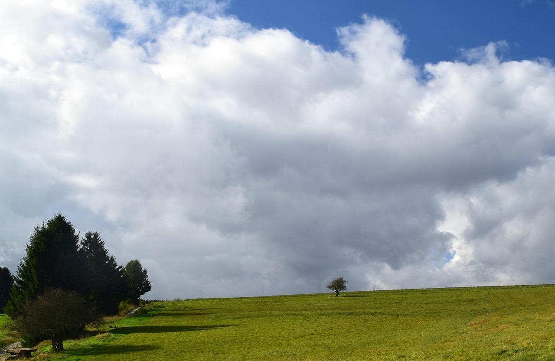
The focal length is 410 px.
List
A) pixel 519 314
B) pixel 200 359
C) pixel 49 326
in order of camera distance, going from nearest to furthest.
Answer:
pixel 200 359, pixel 49 326, pixel 519 314

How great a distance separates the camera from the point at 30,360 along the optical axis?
4544 centimetres

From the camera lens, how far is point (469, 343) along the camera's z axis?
36.3 meters

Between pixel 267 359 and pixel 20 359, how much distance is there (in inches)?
1140

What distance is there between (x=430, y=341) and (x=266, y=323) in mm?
33029

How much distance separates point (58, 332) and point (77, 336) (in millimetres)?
12826

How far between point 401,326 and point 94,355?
42210mm

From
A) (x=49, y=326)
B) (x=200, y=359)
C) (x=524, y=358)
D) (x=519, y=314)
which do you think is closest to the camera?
(x=524, y=358)

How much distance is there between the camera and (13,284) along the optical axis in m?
70.1

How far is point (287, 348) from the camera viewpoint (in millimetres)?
47344

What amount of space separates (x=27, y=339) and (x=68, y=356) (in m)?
19.4

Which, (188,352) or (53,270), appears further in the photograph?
(53,270)

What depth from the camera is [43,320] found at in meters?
53.0

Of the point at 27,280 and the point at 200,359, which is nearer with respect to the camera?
the point at 200,359

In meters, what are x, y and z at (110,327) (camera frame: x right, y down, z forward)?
(-29.36, 25.88, 71.56)

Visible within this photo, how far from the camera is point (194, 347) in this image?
5125cm

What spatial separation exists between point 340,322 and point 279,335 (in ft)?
49.4

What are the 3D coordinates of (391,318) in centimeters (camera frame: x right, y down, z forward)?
(1982, 2392, 7050)

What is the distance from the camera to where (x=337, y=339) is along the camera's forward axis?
5184 cm

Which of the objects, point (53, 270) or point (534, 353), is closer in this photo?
point (534, 353)

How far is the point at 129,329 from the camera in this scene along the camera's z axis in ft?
227

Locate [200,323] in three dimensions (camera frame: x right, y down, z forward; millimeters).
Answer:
(-14227, 26450, 75125)

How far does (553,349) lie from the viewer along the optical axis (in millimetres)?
27062
